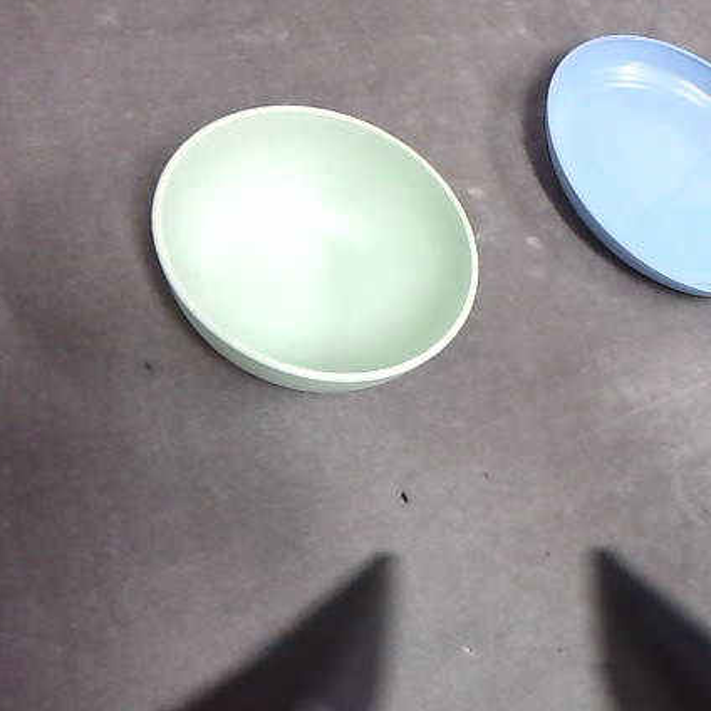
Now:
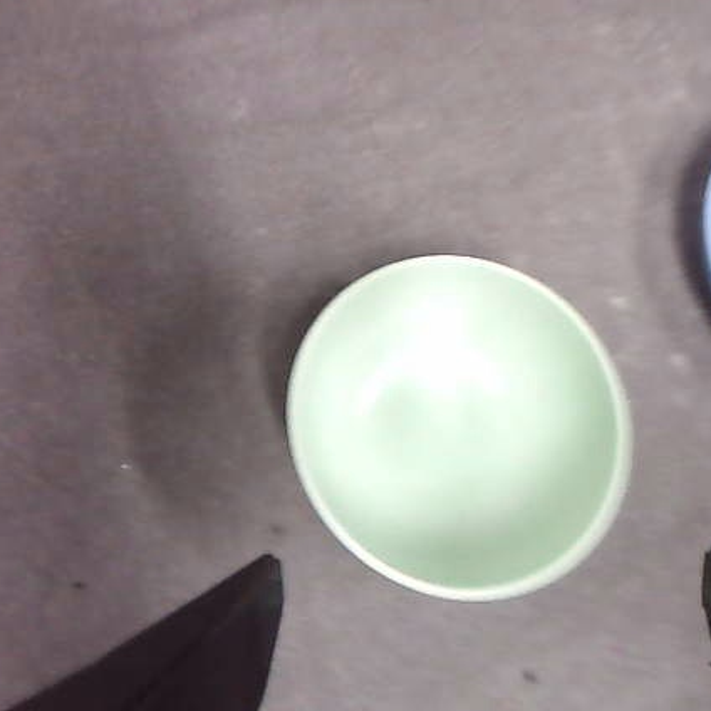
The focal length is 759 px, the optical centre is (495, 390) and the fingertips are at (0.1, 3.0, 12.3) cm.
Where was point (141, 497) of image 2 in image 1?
[11, 333]
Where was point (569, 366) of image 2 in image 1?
[426, 216]
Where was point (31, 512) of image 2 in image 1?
out of view
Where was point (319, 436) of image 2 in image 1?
[181, 235]
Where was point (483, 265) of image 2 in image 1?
[342, 118]
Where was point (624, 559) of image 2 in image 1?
[491, 400]
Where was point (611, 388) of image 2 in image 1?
[465, 228]
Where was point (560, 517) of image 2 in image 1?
[422, 334]
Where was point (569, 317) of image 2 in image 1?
[422, 165]
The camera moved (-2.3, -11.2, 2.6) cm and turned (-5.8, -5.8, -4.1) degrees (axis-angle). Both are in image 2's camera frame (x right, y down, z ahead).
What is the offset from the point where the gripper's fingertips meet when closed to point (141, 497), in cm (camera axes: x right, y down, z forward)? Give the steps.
In image 1: (11, 333)
Lens distortion: small
Corrected for the turn = (11, 333) rotated by (5.8, 5.8, 4.1) degrees = (114, 230)
Shift in y = 230 - 497 = -267 px
Pixels from centre = 230 - 390 = -160 px
Depth = (focal length * move down - pixels from centre * move ahead) / shift = (759 * (-11.2) - (-160) * 2.6) / (-267) = (-8500.8 - (-416)) / (-267) = -8084.8 / (-267) = 30.3 cm
Right of the camera ~ -14.0 cm
Down from the camera ~ 4.2 cm
From the fingertips = (right, down, depth) - fingertips = (-14.0, 4.2, 30.3) - (0.1, 3.0, 12.3) = (-14.1, 1.2, 18.0) cm
Between the fingers? no
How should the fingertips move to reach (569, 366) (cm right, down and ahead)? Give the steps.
In image 1: (426, 216)
Lens distortion: small
Corrected for the turn = (426, 216) rotated by (5.8, 5.8, 4.1) degrees = (518, 132)
Shift in y = 132 - 366 = -234 px
Pixels from centre = 132 - 390 = -258 px
Depth = (focal length * move down - pixels from centre * move ahead) / shift = (759 * (-11.2) - (-258) * 2.6) / (-234) = (-8500.8 - (-670.8)) / (-234) = -7830 / (-234) = 33.5 cm
Right of the camera = (x - centre x) * depth / focal length = (569 - 495) * 33.5 / 759 = 3.3 cm
Down from the camera = (y - centre y) * depth / focal length = (366 - 390) * 33.5 / 759 = -1.1 cm
From the fingertips = (right, down, depth) - fingertips = (3.3, -1.1, 33.5) - (0.1, 3.0, 12.3) = (3.2, -4.1, 21.2) cm
Between the fingers? no
